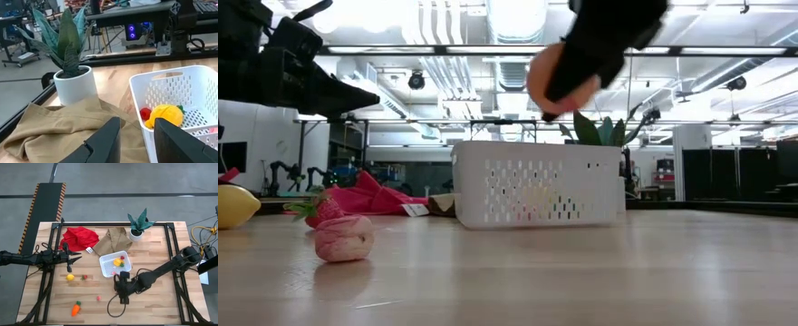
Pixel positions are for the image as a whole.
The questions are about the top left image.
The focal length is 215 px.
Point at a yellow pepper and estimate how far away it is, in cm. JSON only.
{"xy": [167, 113], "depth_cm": 34.1}
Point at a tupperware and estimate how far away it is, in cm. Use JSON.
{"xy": [202, 111], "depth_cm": 41.1}
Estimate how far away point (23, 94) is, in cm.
262.5
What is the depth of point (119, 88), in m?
0.579
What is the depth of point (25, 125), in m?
0.410
